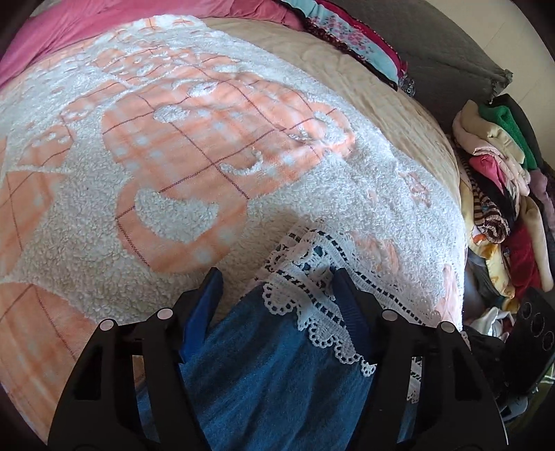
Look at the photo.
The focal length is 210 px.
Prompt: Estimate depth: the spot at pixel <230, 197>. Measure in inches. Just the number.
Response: 5.2

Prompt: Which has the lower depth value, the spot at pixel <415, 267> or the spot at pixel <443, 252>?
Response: spot at pixel <415, 267>

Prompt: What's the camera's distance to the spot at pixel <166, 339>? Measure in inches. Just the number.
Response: 2.3

